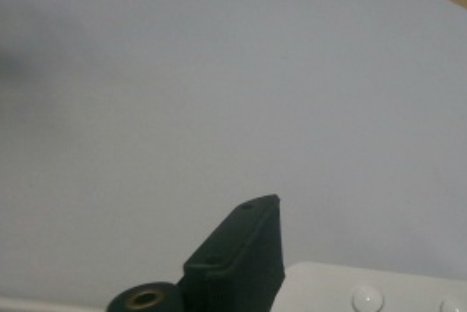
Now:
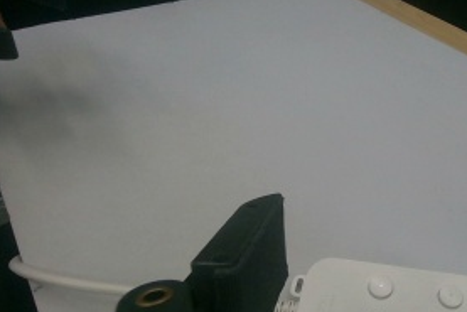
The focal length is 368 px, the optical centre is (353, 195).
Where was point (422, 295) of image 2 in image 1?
[420, 311]
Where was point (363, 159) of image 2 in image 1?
[350, 135]
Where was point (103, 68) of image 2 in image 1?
[46, 30]
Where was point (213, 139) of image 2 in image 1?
[173, 114]
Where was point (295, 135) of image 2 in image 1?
[271, 108]
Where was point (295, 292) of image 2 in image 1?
hidden
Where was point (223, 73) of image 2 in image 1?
[189, 36]
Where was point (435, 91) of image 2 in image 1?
[436, 55]
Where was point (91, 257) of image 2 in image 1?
[15, 262]
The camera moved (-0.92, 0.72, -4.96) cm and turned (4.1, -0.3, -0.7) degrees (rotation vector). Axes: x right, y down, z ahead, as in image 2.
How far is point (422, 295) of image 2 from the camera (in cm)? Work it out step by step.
In image 1: (420, 311)
Lens distortion: small
With the camera's turn undone = (420, 311) rotated by (-4.1, 0.3, 0.7) degrees = (422, 342)
Disparity in y = 342 - 295 = 47 px
Pixels from centre = 342 - 195 = 147 px
Depth = (focal length × move down - pixels from centre × move ahead) / disparity = (368 × 0.72 - 147 × (-4.96)) / 47 = (264.96 - (-729.12)) / 47 = 994.08 / 47 = 21.2 cm
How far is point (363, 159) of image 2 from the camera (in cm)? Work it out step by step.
In image 1: (350, 135)
Lens distortion: small
With the camera's turn undone = (350, 135) rotated by (-4.1, 0.3, 0.7) degrees = (353, 162)
Disparity in x = 353 - 363 = -10 px
Pixels from centre = 353 - 353 = 0 px
Depth = (focal length × move right - pixels from centre × move ahead) / disparity = (368 × (-0.92) - 0 × (-4.96)) / (-10) = (-338.56 - 0) / (-10) = -338.56 / (-10) = 33.9 cm
